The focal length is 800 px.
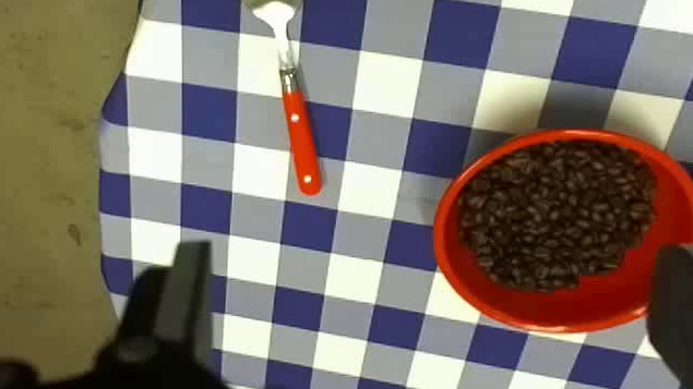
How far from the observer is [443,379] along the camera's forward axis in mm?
694

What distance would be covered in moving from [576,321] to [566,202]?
0.280ft

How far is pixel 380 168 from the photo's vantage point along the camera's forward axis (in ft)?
1.89

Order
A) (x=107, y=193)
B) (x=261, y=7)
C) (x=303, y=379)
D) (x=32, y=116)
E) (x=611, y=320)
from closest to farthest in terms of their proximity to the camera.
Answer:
(x=261, y=7) → (x=611, y=320) → (x=107, y=193) → (x=303, y=379) → (x=32, y=116)

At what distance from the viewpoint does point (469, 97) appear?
0.54m

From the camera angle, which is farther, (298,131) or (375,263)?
(375,263)

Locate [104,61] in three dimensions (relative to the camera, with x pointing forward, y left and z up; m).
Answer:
(1.380, 0.429, 0.236)

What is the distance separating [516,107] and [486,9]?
0.237ft

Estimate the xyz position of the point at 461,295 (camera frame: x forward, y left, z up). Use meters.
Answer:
(0.576, -0.080, -0.071)

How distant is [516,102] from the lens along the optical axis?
53.5 centimetres

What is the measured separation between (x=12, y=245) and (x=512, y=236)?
138.8cm

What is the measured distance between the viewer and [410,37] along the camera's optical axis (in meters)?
0.52

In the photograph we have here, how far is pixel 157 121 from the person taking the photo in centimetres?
57.7

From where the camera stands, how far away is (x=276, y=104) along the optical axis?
21.92 inches

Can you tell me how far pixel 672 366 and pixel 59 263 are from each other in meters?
1.68

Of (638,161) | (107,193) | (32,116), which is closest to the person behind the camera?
(638,161)

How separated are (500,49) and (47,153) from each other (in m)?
1.21

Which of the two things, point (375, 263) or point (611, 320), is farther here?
point (375, 263)

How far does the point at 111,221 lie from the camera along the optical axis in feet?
2.10

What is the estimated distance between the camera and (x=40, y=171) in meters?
1.54

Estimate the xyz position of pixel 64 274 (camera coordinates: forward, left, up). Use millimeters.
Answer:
(1702, 614, -174)

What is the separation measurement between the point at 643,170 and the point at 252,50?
0.865 feet

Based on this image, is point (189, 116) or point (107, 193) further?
point (107, 193)
